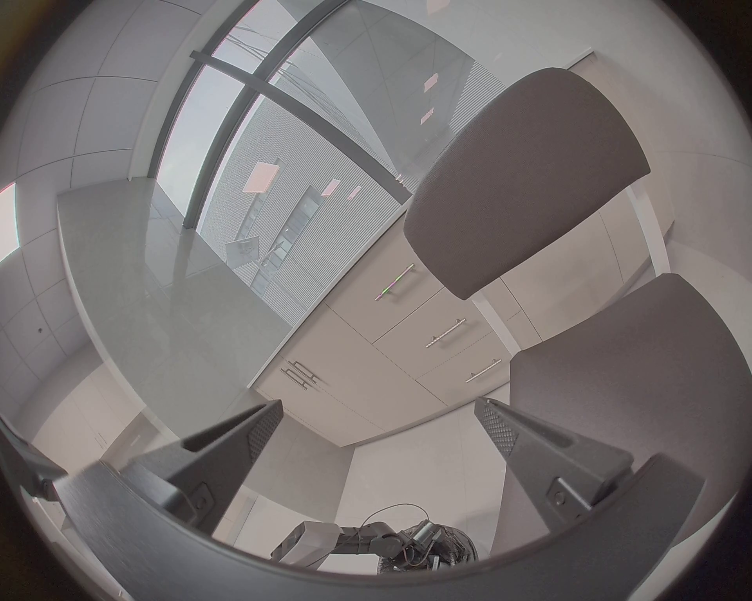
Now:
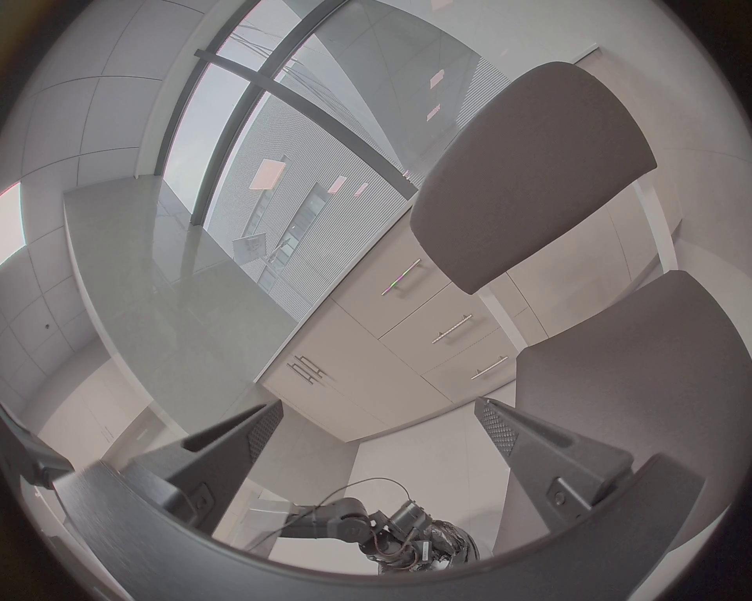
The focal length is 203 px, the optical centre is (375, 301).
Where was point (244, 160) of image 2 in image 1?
[237, 163]
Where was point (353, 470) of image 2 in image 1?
[348, 475]
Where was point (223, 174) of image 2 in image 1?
[217, 177]
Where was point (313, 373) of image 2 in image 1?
[307, 378]
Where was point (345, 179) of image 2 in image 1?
[338, 182]
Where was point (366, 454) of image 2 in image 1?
[361, 458]
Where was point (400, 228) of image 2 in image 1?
[394, 232]
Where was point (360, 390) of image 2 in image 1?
[354, 395]
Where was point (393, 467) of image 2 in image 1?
[389, 471]
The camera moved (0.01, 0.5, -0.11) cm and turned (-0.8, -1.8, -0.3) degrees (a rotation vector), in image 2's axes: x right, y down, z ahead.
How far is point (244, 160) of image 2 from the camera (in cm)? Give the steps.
In image 1: (237, 163)
Lens distortion: too large to triangulate
Estimated depth ≈ 96.2 cm
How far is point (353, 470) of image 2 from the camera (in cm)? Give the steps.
In image 1: (348, 475)
Lens distortion: too large to triangulate
Estimated depth ≈ 101.1 cm
